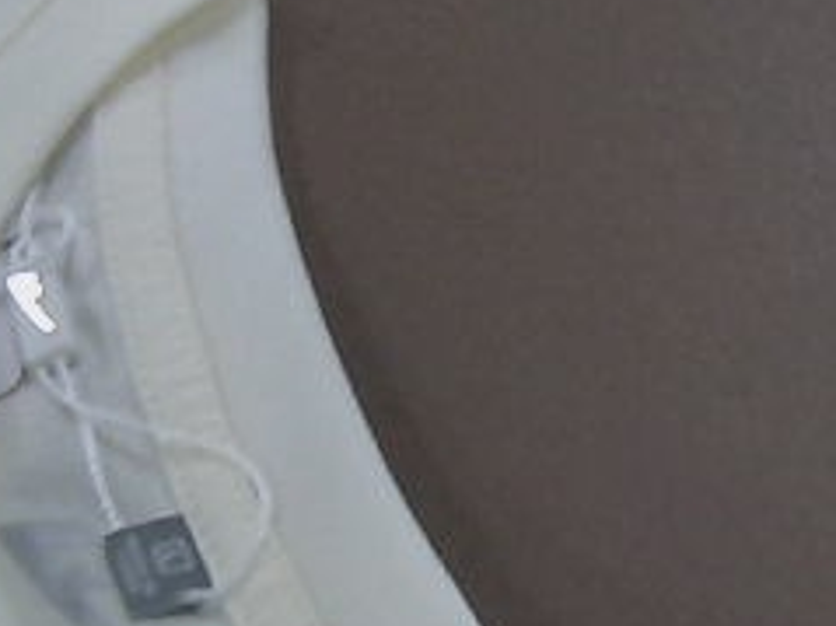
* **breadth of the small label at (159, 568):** 1.1 centimetres.
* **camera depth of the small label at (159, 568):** 21.6 centimetres.
